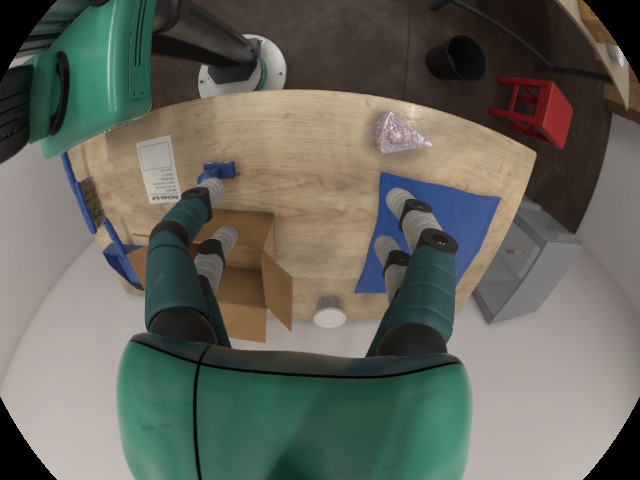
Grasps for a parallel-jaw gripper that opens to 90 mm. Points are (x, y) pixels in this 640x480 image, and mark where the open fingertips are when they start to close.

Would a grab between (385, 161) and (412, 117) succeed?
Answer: Yes

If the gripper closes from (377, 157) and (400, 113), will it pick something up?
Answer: Yes

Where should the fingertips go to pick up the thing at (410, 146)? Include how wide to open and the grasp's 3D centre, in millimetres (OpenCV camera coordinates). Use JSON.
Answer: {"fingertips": [[386, 159], [412, 121]], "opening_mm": 77, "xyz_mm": [127, -160, 302]}

